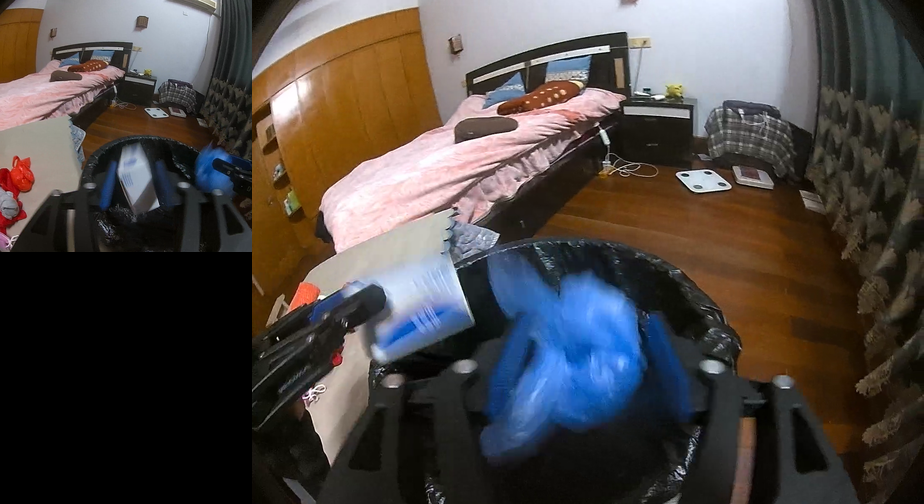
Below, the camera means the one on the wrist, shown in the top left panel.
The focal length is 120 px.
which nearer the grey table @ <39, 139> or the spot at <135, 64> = grey table @ <39, 139>
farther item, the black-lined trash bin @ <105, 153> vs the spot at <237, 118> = spot at <237, 118>
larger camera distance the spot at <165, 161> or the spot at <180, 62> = spot at <180, 62>
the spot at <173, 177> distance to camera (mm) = 89
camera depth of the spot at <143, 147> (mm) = 342
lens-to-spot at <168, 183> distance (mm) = 82
